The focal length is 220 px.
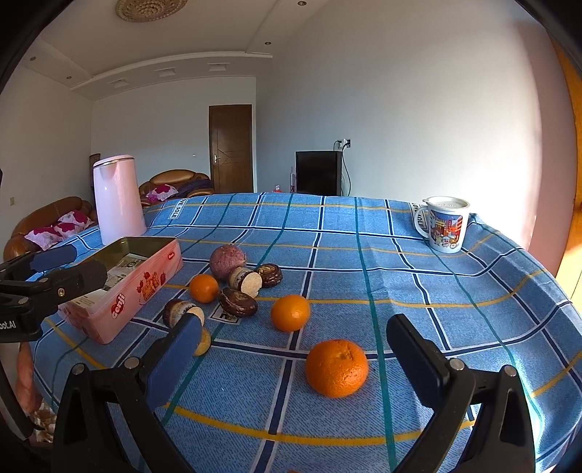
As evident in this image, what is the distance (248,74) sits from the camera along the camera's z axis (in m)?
3.37

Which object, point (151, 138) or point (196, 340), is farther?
point (151, 138)

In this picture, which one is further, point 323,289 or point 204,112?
point 204,112

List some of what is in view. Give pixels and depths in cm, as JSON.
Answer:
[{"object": "biggest orange", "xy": [336, 368], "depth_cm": 13.2}]

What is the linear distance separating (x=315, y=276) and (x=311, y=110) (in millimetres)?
2354

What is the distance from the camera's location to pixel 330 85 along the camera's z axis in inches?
64.95

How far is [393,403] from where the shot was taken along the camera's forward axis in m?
0.13

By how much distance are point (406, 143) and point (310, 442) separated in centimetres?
148.1

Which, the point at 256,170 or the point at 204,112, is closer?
the point at 204,112

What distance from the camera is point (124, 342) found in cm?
17.0

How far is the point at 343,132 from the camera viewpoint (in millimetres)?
1697

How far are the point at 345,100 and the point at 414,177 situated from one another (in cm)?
96.1

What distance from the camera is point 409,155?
1163mm

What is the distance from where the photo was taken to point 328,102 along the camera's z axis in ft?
5.79

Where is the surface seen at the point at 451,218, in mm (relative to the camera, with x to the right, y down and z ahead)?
(291, -59, 334)

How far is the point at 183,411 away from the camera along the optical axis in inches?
4.64

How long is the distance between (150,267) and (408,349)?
0.29m

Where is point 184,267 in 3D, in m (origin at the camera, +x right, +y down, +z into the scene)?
(-0.177, 0.027, 0.329)
